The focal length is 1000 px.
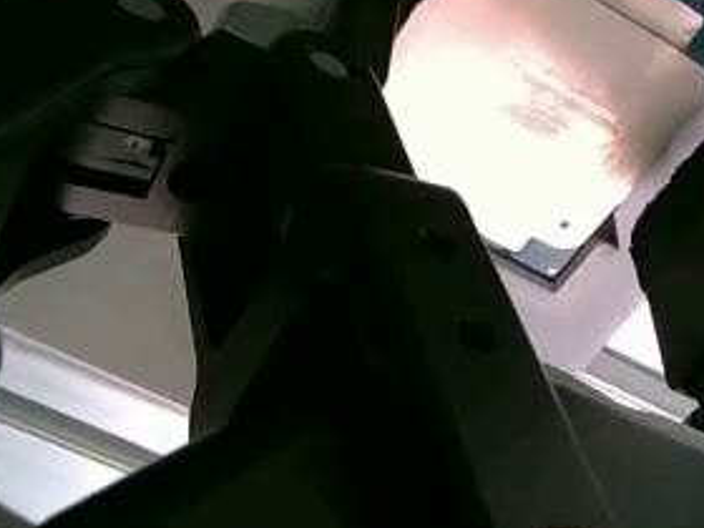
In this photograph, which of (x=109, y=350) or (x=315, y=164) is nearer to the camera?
(x=315, y=164)

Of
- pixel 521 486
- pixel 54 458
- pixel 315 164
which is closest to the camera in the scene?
pixel 521 486

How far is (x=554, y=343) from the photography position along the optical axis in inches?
7.33

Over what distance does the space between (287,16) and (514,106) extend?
0.04 metres

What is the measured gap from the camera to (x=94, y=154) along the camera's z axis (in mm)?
101

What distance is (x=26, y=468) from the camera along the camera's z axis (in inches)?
9.51

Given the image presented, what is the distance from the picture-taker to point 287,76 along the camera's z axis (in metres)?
0.11

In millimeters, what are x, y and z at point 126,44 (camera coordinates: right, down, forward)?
(-22, -22, 99)

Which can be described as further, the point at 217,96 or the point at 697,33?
the point at 697,33

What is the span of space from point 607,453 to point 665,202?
0.07m

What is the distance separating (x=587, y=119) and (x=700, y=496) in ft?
0.24

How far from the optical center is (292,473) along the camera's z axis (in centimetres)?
7.2

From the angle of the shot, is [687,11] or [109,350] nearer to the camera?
[687,11]

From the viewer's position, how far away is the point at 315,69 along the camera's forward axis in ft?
0.36

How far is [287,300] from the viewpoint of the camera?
3.77 inches

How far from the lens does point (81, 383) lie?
224 mm

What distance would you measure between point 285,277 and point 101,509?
3.5 centimetres

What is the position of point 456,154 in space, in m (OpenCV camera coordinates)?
(0.016, -0.017, 0.151)

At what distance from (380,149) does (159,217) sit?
0.02 meters

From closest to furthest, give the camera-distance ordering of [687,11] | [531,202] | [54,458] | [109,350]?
[687,11]
[531,202]
[109,350]
[54,458]

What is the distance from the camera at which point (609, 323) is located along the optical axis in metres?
0.18

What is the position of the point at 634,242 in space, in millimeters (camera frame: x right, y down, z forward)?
(43, -3, 147)

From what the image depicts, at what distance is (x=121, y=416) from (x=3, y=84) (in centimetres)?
14.8
